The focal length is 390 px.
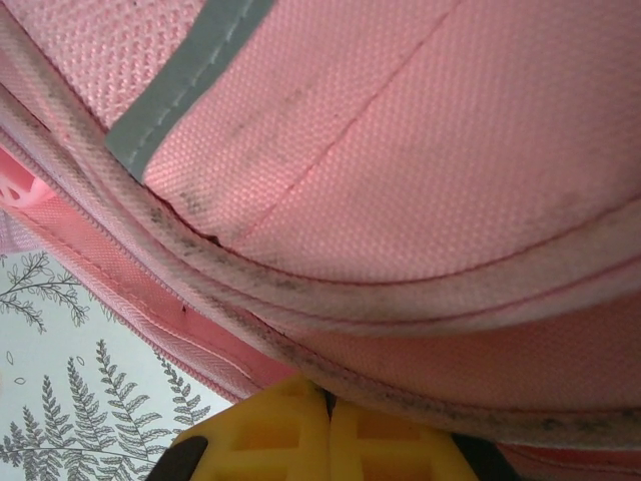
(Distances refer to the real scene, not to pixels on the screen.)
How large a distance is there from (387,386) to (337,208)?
0.107 feet

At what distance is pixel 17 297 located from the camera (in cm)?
18.7

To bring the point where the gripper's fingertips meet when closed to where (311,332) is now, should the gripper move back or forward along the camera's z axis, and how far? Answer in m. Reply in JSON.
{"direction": "back", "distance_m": 0.025}

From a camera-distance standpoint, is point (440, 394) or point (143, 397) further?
point (143, 397)

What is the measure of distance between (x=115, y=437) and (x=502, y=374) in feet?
0.588

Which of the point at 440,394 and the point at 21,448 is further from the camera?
the point at 21,448

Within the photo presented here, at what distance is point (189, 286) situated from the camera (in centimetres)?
7.3

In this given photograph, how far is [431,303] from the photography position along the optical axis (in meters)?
0.058

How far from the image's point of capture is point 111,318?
0.569 feet

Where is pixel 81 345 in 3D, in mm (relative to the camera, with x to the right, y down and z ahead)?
(-111, 48, 178)

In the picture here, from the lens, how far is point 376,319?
6.1cm

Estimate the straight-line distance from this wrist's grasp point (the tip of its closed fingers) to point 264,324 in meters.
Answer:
0.032

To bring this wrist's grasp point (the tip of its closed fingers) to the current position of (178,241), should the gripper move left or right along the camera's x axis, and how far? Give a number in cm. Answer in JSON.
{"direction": "left", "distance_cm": 2.7}

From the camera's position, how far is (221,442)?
6.1cm

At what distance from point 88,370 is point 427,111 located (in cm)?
19.1

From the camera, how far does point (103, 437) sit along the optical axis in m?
0.176

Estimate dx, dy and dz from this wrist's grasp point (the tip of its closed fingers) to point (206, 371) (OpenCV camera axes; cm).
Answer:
(-3.3, 0.1, 1.4)

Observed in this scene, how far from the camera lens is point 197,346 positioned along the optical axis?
108mm

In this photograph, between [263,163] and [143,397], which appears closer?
[263,163]

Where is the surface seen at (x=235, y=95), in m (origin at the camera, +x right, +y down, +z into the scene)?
(-0.013, -0.022, 0.059)

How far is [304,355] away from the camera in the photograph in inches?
2.77

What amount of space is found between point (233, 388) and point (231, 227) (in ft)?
0.192

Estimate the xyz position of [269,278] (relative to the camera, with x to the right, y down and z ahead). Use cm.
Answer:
(-0.9, 0.6, 6.5)
